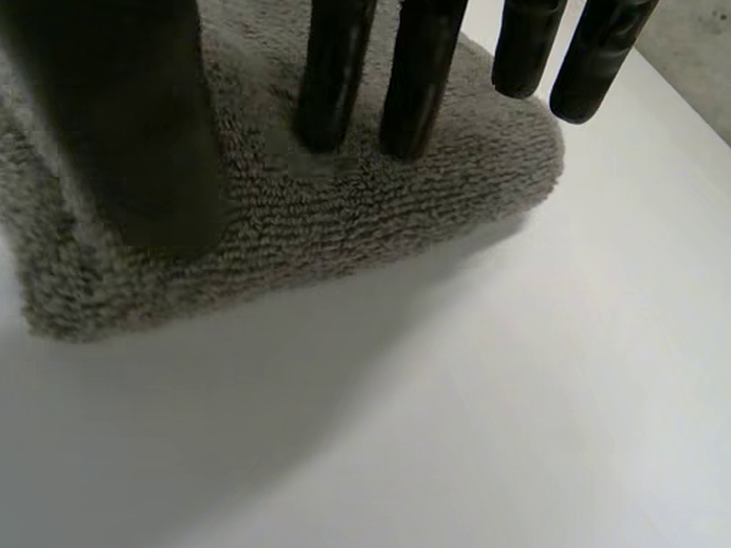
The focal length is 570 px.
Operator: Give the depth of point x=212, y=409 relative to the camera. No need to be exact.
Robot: 8 inches
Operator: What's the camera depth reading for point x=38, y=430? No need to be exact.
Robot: 7 inches
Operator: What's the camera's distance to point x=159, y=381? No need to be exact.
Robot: 8 inches
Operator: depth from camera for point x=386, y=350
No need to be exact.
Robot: 10 inches
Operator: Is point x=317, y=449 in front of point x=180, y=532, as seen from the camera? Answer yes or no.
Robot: no
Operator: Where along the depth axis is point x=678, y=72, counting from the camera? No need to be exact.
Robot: 24 inches
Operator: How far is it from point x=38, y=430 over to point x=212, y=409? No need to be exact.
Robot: 2 inches
